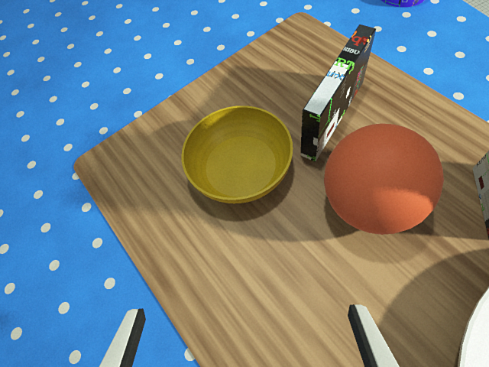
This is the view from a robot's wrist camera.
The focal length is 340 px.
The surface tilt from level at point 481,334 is 30°.
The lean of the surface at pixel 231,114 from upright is 13°.
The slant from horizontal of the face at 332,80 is 0°.
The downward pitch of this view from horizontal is 61°.
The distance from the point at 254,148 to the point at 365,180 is 4 in.
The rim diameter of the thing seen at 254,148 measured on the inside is 3 in.
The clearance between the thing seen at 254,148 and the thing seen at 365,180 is 1 in.
